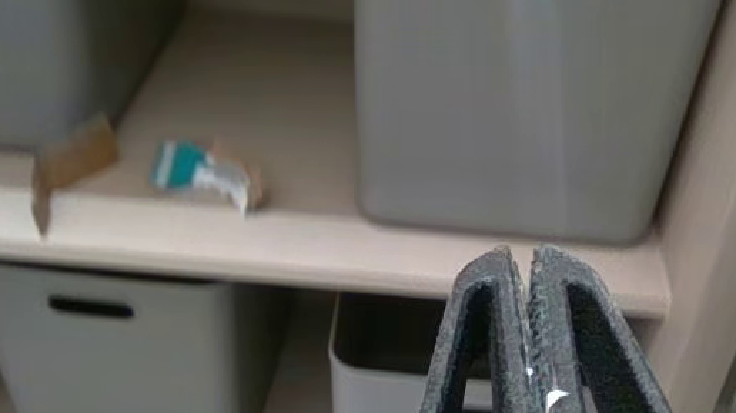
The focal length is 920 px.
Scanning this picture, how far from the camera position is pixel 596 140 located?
0.64 metres

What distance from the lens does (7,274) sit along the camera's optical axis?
82.0 cm

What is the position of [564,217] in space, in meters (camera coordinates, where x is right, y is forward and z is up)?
(0.144, 0.679, -0.008)

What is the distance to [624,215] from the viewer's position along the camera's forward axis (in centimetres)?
67.4

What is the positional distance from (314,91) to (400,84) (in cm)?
23.8

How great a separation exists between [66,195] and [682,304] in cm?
46.2

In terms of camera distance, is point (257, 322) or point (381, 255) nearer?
point (381, 255)

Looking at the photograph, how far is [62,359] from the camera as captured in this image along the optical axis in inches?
34.38

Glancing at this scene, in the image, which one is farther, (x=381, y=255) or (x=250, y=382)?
(x=250, y=382)

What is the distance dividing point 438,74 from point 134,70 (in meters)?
0.33

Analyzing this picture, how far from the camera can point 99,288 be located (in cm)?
81.7

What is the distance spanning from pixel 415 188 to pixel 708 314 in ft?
0.74

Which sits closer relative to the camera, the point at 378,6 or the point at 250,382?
the point at 378,6

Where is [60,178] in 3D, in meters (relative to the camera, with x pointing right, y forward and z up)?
(-0.232, 0.728, 0.019)

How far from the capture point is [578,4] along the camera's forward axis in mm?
585

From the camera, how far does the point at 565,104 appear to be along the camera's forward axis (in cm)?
62.7

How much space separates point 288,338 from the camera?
1126mm

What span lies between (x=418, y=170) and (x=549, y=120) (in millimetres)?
101

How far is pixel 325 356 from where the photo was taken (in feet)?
3.63

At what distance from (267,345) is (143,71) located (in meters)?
0.32

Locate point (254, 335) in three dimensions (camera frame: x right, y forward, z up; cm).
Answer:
(-11.5, 94.5, -13.2)
